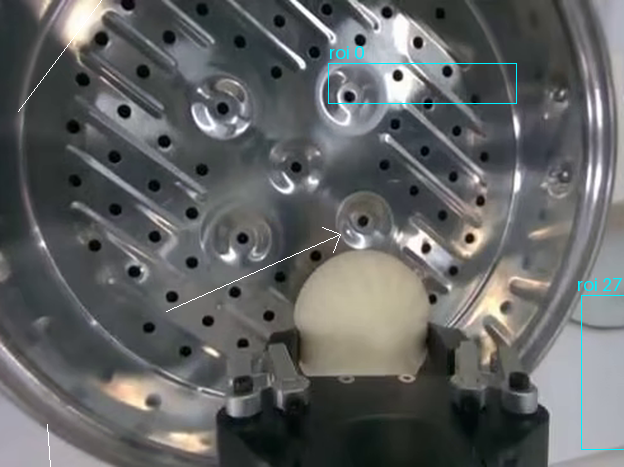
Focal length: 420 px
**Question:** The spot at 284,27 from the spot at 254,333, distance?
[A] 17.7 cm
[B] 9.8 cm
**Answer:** [A] 17.7 cm

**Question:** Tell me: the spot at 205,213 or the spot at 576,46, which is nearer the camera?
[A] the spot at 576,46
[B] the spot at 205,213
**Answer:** [A] the spot at 576,46

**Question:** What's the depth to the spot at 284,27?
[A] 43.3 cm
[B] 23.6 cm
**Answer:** [B] 23.6 cm

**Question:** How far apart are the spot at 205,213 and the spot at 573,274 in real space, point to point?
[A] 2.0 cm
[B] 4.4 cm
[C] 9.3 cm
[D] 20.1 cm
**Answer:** [D] 20.1 cm

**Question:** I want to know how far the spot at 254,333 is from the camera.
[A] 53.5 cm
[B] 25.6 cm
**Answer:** [B] 25.6 cm

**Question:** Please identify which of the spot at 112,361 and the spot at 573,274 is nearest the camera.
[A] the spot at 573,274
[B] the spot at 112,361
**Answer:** [A] the spot at 573,274

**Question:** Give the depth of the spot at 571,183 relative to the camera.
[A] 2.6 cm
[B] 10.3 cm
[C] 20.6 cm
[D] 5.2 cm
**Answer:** [C] 20.6 cm

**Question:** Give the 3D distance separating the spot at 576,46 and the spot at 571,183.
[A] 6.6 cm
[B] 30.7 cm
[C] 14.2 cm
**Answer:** [A] 6.6 cm

